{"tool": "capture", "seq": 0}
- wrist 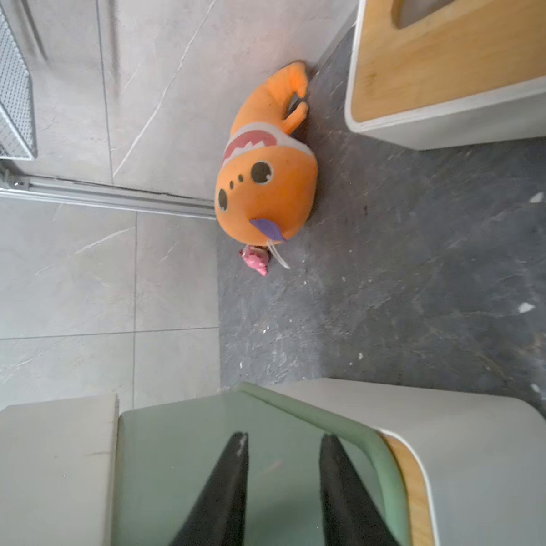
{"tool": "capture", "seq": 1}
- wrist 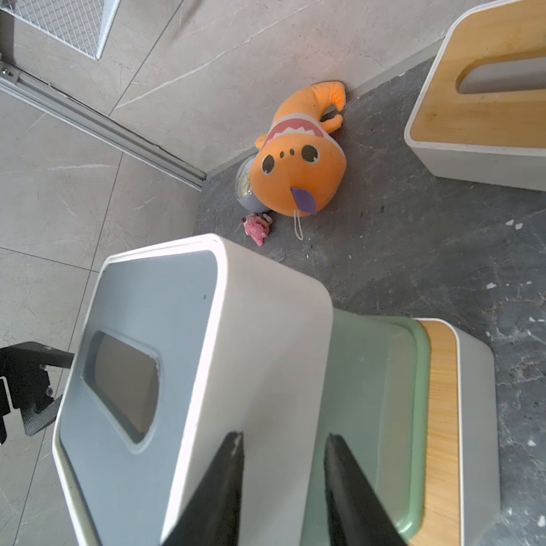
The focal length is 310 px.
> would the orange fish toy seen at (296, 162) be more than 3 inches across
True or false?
true
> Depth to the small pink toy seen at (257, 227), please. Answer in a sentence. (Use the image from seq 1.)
I'd say 19.5 inches.
